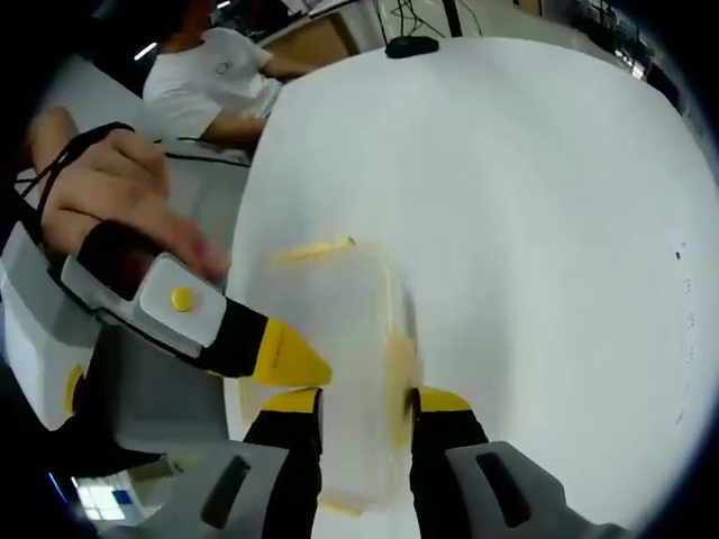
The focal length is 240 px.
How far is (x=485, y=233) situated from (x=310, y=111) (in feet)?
1.093

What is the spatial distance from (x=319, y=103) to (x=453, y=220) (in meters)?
0.310

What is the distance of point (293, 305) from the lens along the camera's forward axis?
234 millimetres

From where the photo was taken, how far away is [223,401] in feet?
0.828

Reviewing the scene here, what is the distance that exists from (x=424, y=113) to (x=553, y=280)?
238 millimetres

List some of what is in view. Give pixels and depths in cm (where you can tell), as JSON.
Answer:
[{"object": "container", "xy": [337, 326], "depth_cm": 21.2}, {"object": "table", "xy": [539, 225], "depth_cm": 16.7}, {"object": "white shirt", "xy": [219, 67]}]

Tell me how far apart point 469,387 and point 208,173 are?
0.424m

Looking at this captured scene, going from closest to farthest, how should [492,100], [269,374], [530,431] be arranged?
[269,374] → [530,431] → [492,100]

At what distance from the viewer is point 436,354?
17.7 centimetres

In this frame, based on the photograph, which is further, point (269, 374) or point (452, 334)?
point (452, 334)

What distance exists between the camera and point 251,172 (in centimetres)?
32.6

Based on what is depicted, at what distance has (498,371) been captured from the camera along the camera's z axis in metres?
0.156

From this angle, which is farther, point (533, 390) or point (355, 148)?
point (355, 148)

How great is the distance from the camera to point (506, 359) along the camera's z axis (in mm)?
156

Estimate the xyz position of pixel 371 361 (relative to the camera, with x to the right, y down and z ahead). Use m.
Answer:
(0.007, 0.071, 0.193)

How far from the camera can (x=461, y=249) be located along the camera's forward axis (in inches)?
7.47

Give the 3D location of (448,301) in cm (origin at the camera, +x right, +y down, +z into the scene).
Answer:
(6.9, 2.0, 18.4)

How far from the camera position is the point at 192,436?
0.630 feet
